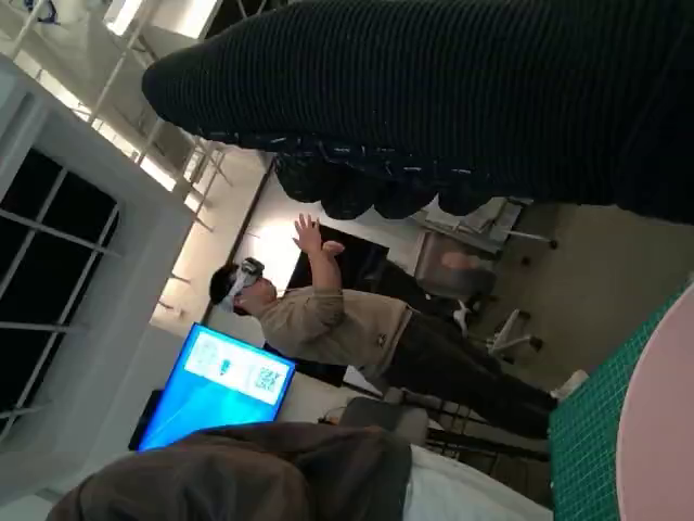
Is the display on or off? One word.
On

distance the spot at column 377, row 493 and the person at column 326, row 315
about 0.689 m

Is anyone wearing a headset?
Yes, one person is.

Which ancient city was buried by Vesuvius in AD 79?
Pompeii was buried when Mount Vesuvius erupted in AD 79.

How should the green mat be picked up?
Clear anything resting on it first, then lift it by its edges and keep it flat.

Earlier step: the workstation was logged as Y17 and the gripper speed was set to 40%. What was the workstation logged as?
It was logged as Y17.

